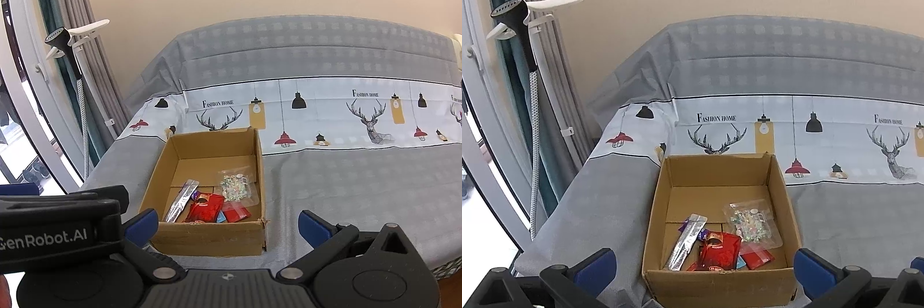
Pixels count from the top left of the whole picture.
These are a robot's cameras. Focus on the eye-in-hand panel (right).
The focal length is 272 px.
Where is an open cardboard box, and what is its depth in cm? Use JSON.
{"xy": [720, 287], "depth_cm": 47.0}
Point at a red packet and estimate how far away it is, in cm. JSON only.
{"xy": [721, 252], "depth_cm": 56.0}
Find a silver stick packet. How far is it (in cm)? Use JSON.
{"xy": [686, 241], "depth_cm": 59.4}
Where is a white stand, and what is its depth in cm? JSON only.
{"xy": [538, 21], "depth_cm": 60.9}
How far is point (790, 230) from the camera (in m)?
0.53
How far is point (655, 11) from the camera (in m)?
0.86
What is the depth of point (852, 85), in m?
0.79
